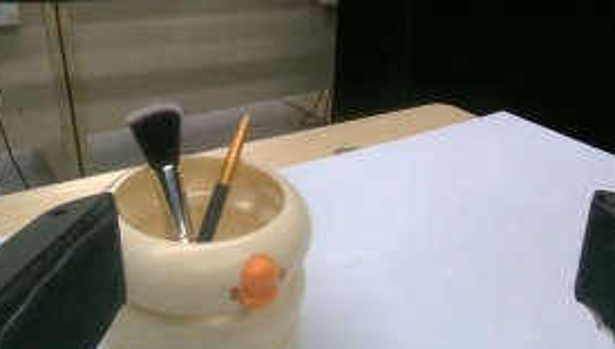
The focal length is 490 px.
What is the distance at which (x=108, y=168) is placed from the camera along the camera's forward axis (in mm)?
1557

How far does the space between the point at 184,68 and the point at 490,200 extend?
131.9 cm

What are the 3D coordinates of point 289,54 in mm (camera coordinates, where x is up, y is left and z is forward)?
(449, 69, 1827)

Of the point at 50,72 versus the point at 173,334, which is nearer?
the point at 173,334

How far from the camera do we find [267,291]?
195 mm

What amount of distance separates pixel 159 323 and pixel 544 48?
3.696 feet

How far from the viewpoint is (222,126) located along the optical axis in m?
1.860

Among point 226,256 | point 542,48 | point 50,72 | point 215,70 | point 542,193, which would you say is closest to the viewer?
point 226,256

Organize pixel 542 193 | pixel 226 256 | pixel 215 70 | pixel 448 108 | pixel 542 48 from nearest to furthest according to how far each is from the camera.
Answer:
1. pixel 226 256
2. pixel 542 193
3. pixel 448 108
4. pixel 542 48
5. pixel 215 70

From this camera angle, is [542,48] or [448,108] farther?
[542,48]

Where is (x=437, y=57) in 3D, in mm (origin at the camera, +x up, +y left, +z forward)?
(342, -377, 1422)

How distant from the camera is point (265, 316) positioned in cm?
21.3

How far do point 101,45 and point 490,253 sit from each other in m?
1.323

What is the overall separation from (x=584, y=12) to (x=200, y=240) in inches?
40.99

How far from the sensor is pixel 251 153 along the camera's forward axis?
20.96 inches

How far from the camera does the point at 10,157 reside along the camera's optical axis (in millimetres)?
1332

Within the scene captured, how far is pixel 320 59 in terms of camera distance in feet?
6.367

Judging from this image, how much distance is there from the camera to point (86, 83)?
55.03 inches

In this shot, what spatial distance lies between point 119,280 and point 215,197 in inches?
6.35

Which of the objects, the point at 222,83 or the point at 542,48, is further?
the point at 222,83

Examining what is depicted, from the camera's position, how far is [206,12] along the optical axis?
1.544 metres

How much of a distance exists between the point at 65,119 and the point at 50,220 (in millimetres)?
1469

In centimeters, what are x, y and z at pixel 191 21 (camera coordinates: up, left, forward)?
(48.1, 36.6, 152.0)
